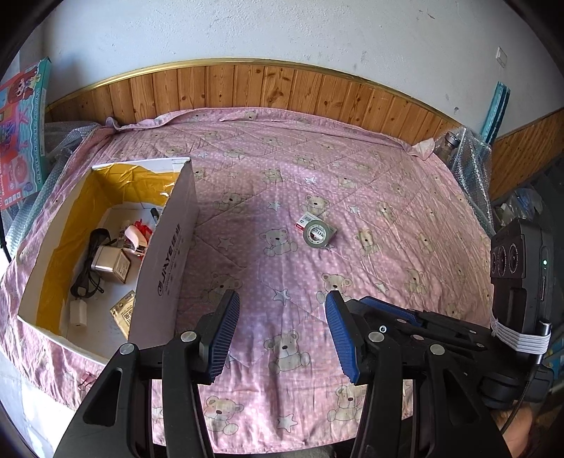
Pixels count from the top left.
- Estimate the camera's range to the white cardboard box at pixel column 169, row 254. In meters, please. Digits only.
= 0.253
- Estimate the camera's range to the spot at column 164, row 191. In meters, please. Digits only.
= 0.351
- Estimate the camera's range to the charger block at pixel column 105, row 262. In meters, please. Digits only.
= 0.252
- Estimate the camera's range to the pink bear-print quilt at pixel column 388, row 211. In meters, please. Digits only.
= 0.476
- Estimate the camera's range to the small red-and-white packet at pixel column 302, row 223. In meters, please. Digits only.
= 0.396
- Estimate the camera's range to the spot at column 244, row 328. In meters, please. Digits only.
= 0.281
